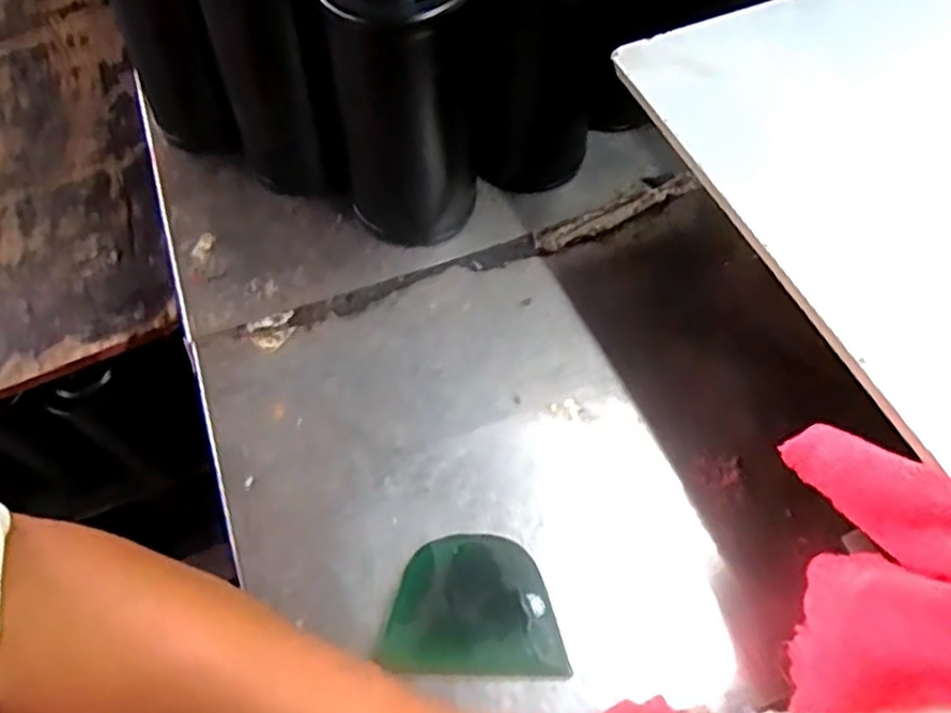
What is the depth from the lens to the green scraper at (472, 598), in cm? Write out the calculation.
Opposite edges: (373, 657), (568, 656)
Real size parallel to the image plane ≈ 8.6 cm
Size in pixels = √((568 - 373)² + (657 - 656)²) = 195 px
Focal length ≈ 750 px
Depth = focal length · real size / size in pixels = 750 · 8.6 / 195 = 33.1 cm
